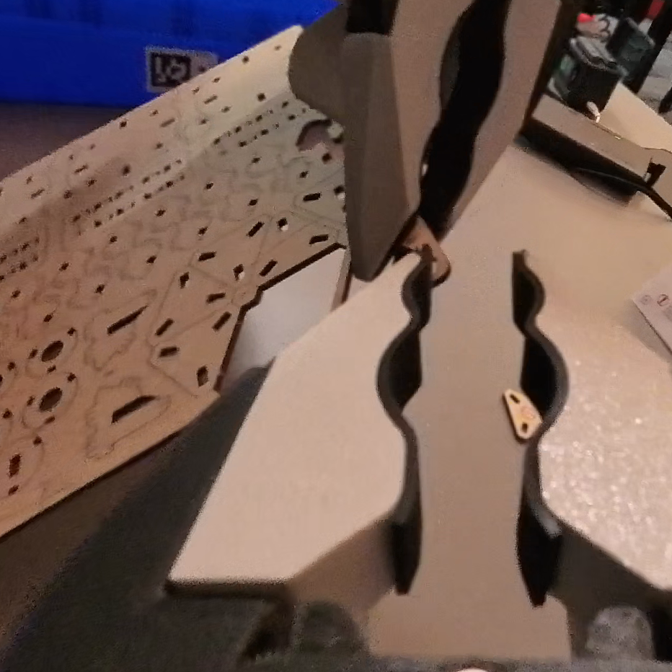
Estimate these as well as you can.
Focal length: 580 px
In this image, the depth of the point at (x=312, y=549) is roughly 3 inches.
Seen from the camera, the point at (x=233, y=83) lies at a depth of 10 inches.
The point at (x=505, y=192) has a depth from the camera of 17 inches.
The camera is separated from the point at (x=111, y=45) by 14 inches.
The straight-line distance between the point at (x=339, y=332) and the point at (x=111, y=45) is 13 inches.
